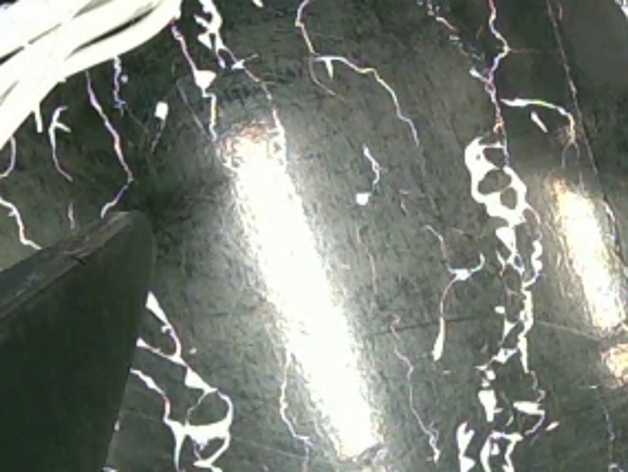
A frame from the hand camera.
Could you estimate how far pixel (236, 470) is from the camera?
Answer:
Around 36.7 cm
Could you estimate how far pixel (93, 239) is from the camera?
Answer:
Around 13.1 cm
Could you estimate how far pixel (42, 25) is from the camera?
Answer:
Around 29.5 cm
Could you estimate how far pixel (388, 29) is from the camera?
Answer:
Around 36.3 cm
